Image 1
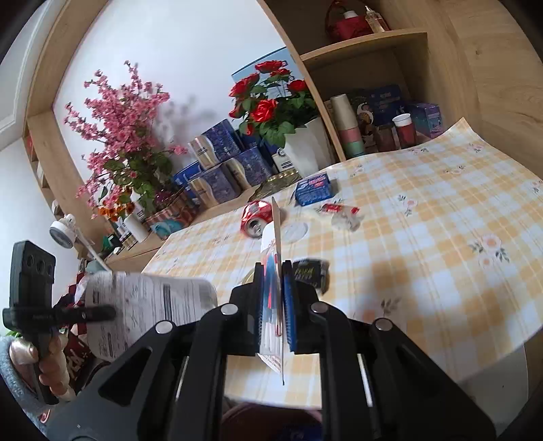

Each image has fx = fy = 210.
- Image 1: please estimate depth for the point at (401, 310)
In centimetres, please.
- 19.0cm
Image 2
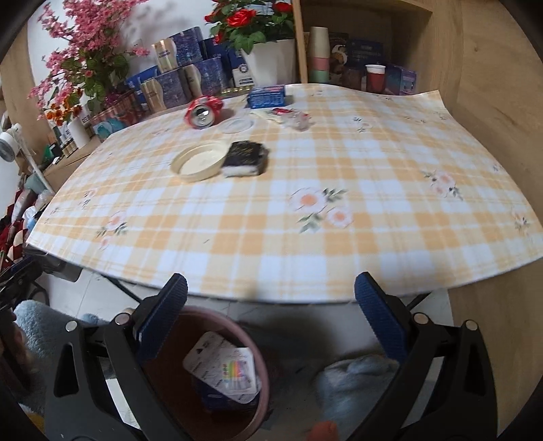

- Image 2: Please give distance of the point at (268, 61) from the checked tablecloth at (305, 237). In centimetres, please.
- 55.2cm
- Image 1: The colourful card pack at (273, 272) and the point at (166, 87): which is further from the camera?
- the point at (166, 87)
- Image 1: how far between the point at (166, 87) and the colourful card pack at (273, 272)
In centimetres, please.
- 120.3cm
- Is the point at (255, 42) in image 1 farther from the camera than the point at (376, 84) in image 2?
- yes
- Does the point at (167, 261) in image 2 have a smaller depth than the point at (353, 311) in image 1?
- yes
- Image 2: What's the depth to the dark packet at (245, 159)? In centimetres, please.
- 25.7cm
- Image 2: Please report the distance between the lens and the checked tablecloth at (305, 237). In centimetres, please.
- 18.8cm
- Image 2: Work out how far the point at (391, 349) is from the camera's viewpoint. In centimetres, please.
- 6.1cm
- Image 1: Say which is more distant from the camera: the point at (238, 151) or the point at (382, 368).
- the point at (238, 151)
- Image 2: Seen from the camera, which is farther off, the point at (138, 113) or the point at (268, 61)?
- the point at (138, 113)
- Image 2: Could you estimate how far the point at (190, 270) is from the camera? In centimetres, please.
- 17.8cm
